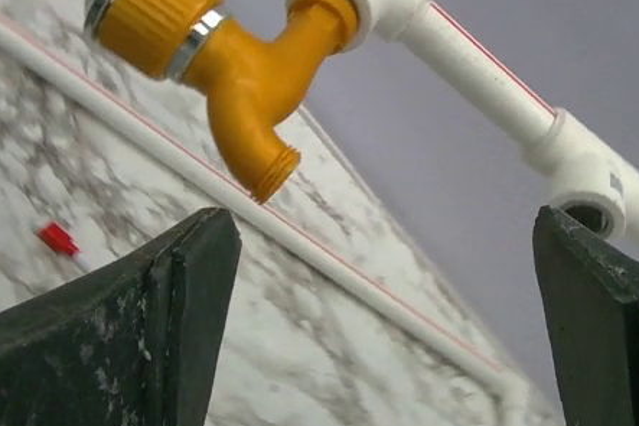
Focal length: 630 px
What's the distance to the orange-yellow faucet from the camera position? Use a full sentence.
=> The image puts the orange-yellow faucet at a depth of 18.8 centimetres.
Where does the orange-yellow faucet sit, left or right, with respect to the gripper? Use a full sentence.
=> For alignment with the orange-yellow faucet, the direction of travel is left.
